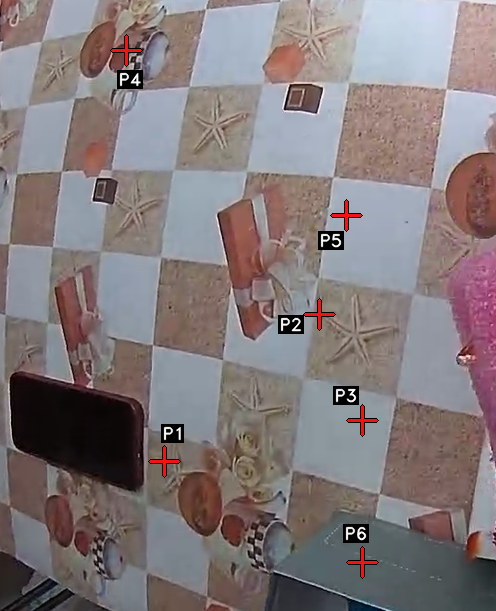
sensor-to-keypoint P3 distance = 36 cm.
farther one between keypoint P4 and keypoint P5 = Keypoint P4.
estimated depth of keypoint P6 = 29 cm.
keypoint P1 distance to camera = 44 cm.
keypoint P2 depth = 37 cm.
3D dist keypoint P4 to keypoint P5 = 25 cm.
